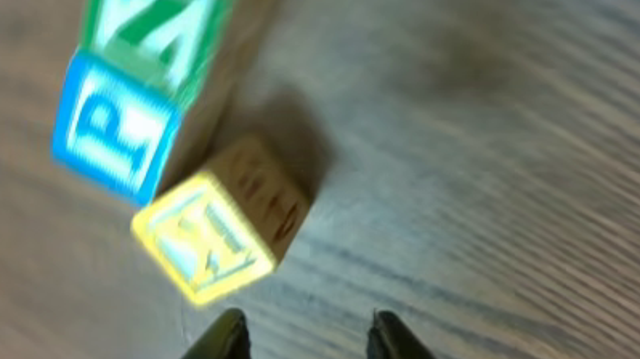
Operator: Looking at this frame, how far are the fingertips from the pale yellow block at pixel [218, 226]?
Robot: 0.039 m
